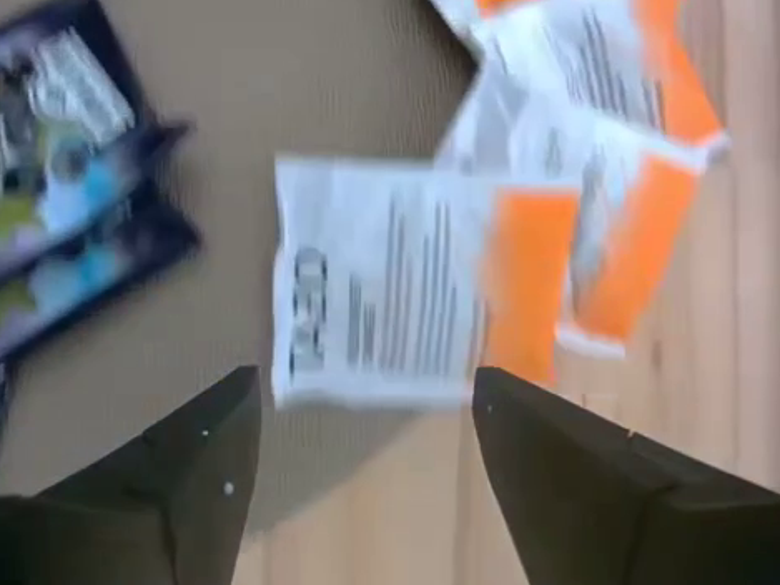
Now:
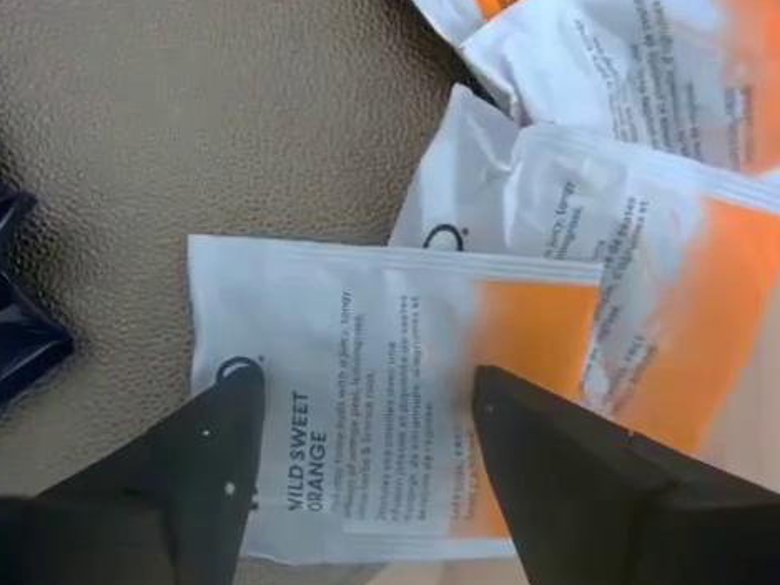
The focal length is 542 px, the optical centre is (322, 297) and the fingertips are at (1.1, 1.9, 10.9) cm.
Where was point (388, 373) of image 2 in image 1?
[424, 260]
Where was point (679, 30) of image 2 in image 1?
[611, 43]
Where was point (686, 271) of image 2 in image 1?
[625, 204]
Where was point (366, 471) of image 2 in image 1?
[405, 335]
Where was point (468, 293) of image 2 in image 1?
[487, 204]
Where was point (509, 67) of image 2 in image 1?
[501, 55]
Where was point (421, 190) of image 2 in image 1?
[456, 131]
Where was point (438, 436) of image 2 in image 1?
[460, 307]
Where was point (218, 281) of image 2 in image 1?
[298, 193]
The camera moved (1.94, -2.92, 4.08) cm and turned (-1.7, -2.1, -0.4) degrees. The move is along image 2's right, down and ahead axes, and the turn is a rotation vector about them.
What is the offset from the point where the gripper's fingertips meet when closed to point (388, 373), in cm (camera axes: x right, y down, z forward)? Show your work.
Same point in image 1: (424, 260)
Lens distortion: small
With the camera's turn undone = (424, 260) rotated by (1.7, 2.1, 0.4) degrees = (445, 244)
Parallax in y = 244 - 373 = -129 px
Pixels from centre = 244 - 297 = -53 px
Depth = (focal length × move down - pixels from centre × move ahead) / parallax = (542 × (-2.92) - (-53) × 4.08) / (-129) = (-1582.64 - (-216.24)) / (-129) = -1366.4 / (-129) = 10.6 cm
Right of the camera = (x - centre x) × depth / focal length = (388 - 322) × 10.6 / 542 = 1.3 cm
Down from the camera = (y - centre y) × depth / focal length = (373 - 297) × 10.6 / 542 = 1.5 cm
From the fingertips = (right, down, depth) - fingertips = (1.3, 1.5, 10.6) - (1.1, 1.9, 10.9) = (0.2, -0.4, -0.3) cm
Is that point where the fingertips would close? yes
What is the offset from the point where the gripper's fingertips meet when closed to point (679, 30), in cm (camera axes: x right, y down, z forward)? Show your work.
Same point in image 1: (611, 43)
Lens distortion: too large to triangulate
Depth by eye ≈ 10.7 cm
Right of the camera = (x - centre x) × depth / focal length = (679 - 322) × 10.7 / 542 = 7.0 cm
Down from the camera = (y - centre y) × depth / focal length = (30 - 297) × 10.7 / 542 = -5.3 cm
From the fingertips = (right, down, depth) - fingertips = (7.0, -5.3, 10.7) - (1.1, 1.9, 10.9) = (5.9, -7.2, -0.2) cm
Is that point where the fingertips would close? no
